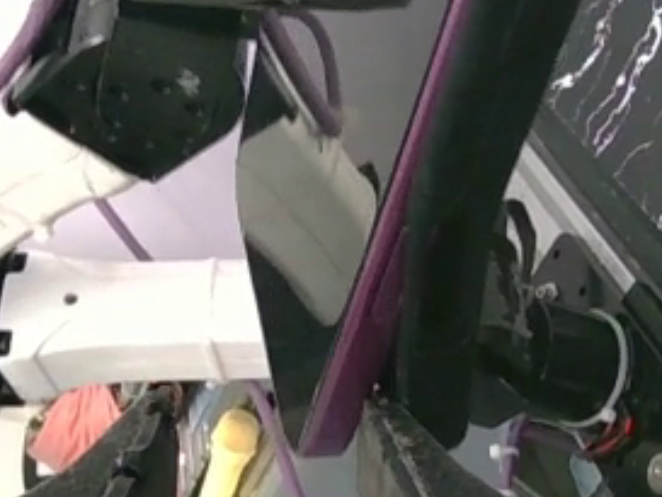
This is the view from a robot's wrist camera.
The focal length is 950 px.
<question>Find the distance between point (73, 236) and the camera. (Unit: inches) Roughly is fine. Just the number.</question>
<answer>29</answer>
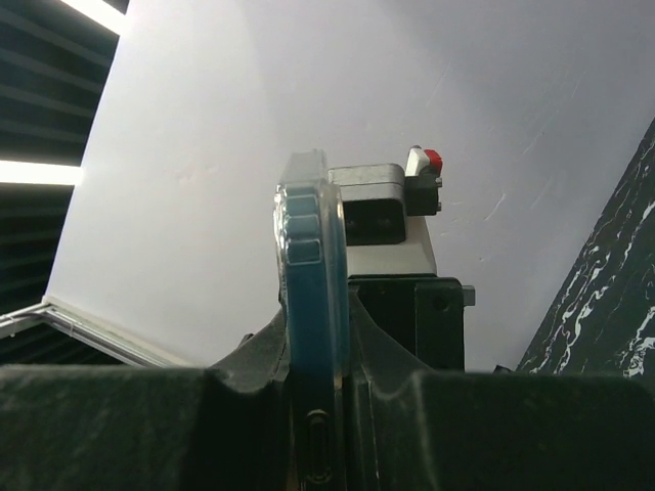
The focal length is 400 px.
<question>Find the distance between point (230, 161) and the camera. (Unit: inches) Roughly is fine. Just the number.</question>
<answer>31</answer>
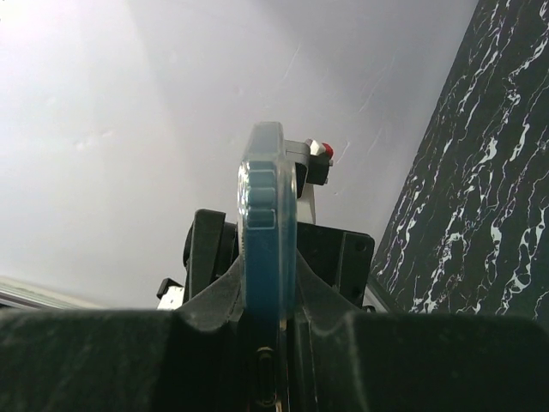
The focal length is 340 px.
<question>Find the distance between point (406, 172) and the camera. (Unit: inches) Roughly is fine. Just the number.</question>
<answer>30</answer>
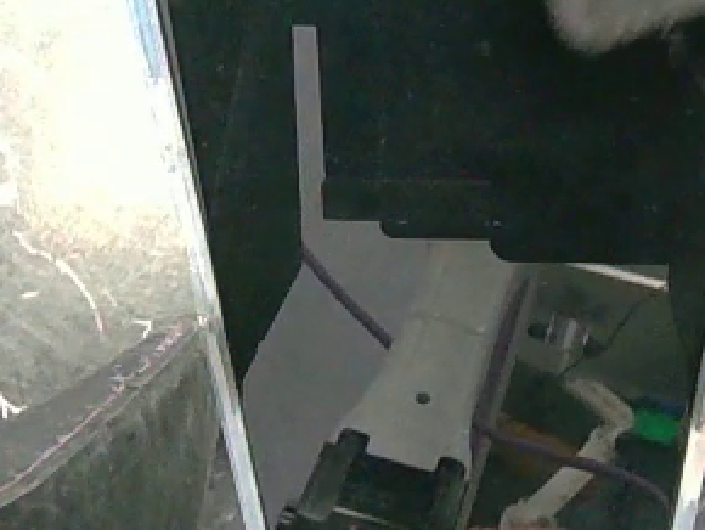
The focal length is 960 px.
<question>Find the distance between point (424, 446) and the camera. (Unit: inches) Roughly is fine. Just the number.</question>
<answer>6</answer>
